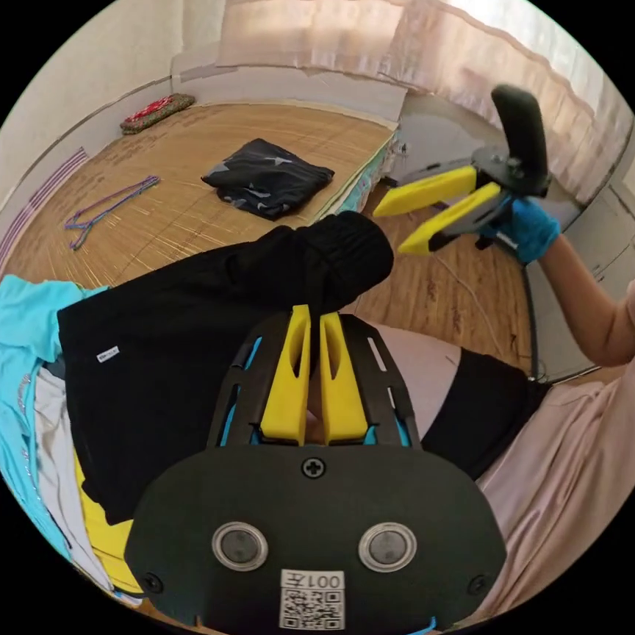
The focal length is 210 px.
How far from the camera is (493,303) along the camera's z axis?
3.817ft

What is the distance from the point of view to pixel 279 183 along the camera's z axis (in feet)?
1.318

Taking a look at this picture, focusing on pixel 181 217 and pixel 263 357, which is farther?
pixel 181 217

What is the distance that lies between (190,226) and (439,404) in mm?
559

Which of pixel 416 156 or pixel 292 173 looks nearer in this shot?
pixel 292 173

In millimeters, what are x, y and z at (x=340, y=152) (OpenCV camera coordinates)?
(80, -583, 588)

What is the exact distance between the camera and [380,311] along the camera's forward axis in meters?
1.032

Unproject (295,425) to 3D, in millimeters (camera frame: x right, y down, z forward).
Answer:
(-7, 37, 65)

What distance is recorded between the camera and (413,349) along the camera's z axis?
0.251 meters

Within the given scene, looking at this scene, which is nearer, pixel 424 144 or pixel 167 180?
pixel 167 180

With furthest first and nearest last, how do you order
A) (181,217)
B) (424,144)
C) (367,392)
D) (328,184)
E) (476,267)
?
(476,267) > (424,144) > (328,184) > (181,217) > (367,392)

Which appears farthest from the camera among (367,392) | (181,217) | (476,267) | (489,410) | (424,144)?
(476,267)

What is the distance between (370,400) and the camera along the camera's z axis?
0.072 meters

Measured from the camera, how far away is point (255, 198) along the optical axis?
40.3 cm

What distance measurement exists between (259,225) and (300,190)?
120mm

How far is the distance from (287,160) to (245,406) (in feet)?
1.957

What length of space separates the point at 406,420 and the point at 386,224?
147.1 cm

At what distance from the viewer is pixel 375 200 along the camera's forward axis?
1354 mm

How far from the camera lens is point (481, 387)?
0.207 m

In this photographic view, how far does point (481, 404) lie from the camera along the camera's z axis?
195 mm

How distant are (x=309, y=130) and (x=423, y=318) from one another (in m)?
1.093

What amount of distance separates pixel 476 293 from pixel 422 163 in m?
1.043

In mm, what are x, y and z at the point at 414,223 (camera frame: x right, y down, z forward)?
(714, -688, 1331)
